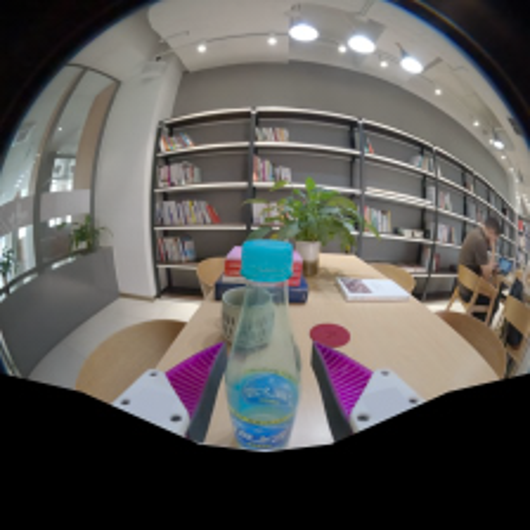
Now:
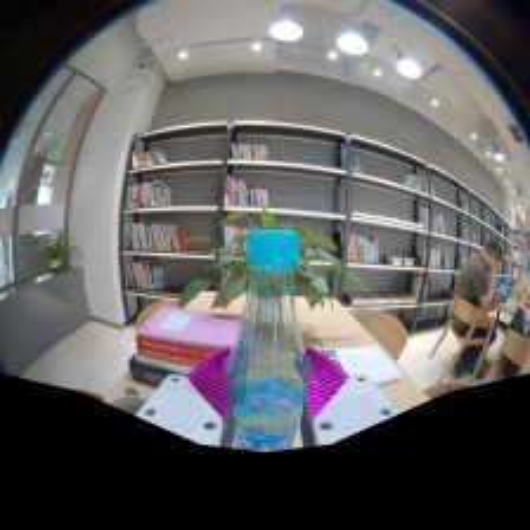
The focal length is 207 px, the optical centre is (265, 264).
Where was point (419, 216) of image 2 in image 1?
[427, 193]
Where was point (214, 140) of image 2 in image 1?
[238, 125]
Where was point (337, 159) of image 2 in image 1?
[351, 141]
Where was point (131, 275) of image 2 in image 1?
[162, 249]
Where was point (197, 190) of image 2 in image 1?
[224, 169]
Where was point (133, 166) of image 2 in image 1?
[161, 150]
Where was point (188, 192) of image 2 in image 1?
[216, 172]
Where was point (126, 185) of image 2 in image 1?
[155, 167]
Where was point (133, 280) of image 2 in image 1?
[164, 254]
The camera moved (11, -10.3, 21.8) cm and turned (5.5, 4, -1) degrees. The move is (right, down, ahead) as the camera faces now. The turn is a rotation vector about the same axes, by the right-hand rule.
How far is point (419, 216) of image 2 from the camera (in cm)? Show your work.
Match in image 1: (427, 193)
Lens distortion: too large to triangulate
Depth ≈ 189.7 cm
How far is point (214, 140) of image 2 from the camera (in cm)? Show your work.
Match in image 1: (238, 125)
Lens distortion: too large to triangulate
Depth ≈ 184.7 cm
